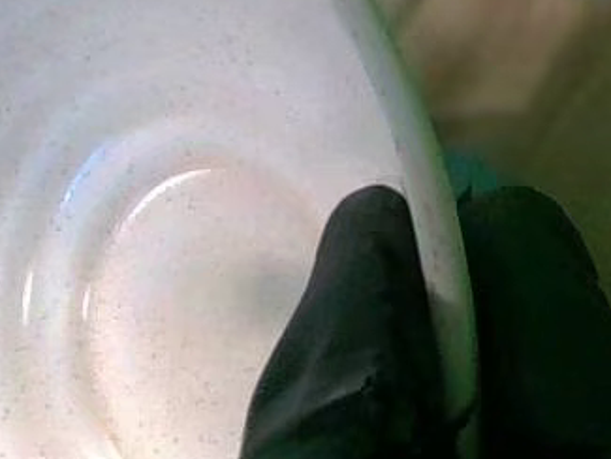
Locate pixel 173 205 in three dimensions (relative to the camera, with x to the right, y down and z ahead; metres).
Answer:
(-0.025, -0.005, 0.150)

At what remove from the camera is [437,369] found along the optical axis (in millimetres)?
65

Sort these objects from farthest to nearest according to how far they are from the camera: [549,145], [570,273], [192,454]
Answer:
[549,145], [192,454], [570,273]

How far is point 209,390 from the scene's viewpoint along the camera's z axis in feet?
0.477

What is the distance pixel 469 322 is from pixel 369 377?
0.036ft

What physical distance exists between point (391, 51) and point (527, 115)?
197mm

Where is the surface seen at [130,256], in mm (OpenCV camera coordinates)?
(-35, 5, 158)

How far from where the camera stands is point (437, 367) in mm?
66

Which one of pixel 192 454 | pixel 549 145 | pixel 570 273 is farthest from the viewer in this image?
pixel 549 145

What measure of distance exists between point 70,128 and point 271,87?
0.053m

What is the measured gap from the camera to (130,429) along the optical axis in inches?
6.19

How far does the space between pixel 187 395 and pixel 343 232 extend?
0.078 m

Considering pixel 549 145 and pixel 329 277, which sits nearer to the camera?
pixel 329 277

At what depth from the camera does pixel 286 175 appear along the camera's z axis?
0.131 m

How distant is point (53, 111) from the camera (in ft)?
0.509

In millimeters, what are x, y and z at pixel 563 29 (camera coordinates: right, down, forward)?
(91, -70, 256)

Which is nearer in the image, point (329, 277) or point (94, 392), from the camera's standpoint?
point (329, 277)

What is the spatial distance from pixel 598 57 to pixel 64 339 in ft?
0.603

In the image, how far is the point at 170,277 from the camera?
15.1cm

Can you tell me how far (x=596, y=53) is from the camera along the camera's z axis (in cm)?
24.3

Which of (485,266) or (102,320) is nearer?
(485,266)

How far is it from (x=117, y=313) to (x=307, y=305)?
94 mm

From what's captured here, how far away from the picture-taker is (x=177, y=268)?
150 mm
